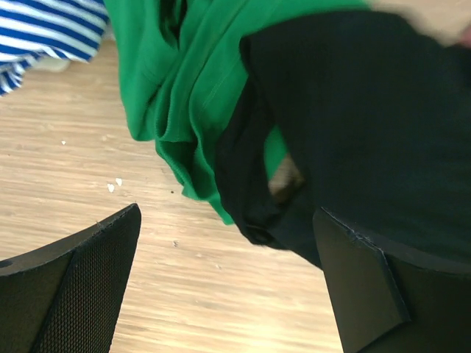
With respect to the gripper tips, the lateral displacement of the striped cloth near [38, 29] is 11.9 centimetres left.
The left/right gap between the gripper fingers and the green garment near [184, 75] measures 2.8 centimetres left.
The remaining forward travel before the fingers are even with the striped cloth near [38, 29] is 10.5 centimetres.
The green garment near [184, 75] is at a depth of 17.9 centimetres.
